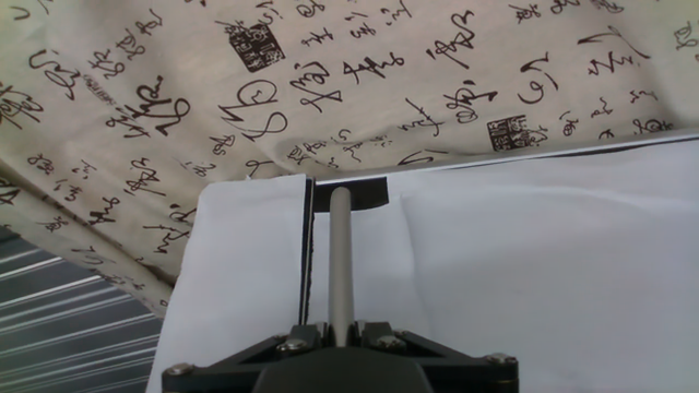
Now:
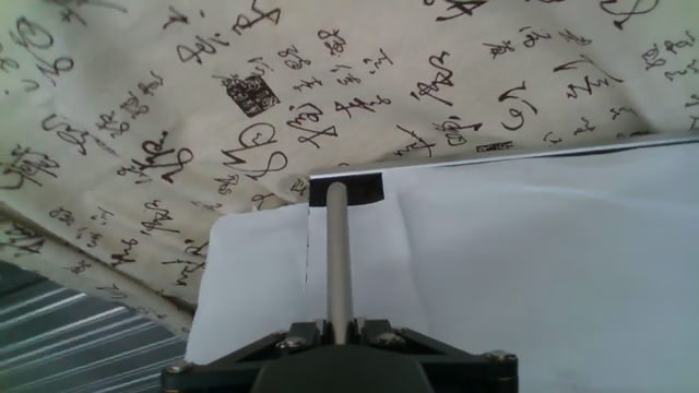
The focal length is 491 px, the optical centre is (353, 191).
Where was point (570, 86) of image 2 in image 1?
[593, 62]
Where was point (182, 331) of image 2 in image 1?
[160, 304]
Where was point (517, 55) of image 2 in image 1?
[542, 21]
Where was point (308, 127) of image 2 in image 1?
[312, 89]
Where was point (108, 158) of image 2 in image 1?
[97, 106]
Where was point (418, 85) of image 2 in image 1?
[436, 43]
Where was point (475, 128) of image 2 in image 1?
[490, 97]
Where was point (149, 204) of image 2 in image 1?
[136, 162]
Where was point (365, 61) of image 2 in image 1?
[382, 11]
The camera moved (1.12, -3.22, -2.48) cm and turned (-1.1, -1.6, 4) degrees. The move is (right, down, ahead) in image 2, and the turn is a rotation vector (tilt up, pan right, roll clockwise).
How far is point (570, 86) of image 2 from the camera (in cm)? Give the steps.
Same point in image 1: (593, 62)
Lens distortion: small
With the camera's turn undone = (593, 62) rotated by (1.1, 1.6, -4) degrees = (601, 33)
Shift in y = 33 − 86 = -53 px
Pixels from centre = 33 − 191 = -158 px
Depth = (focal length × move down − pixels from centre × move ahead) / shift = (491 × (-3.22) − (-158) × (-2.48)) / (-53) = (-1581.02 − 391.84) / (-53) = -1972.86 / (-53) = 37.2 cm
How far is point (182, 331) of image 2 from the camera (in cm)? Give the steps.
Same point in image 1: (160, 304)
Lens distortion: small
With the camera's turn undone = (160, 304) rotated by (1.1, 1.6, -4) degrees = (184, 306)
Shift in y = 306 − 331 = -25 px
Pixels from centre = 306 − 191 = 115 px
Depth = (focal length × move down − pixels from centre × move ahead) / shift = (491 × (-3.22) − 115 × (-2.48)) / (-25) = (-1581.02 − (-285.2)) / (-25) = -1295.82 / (-25) = 51.8 cm
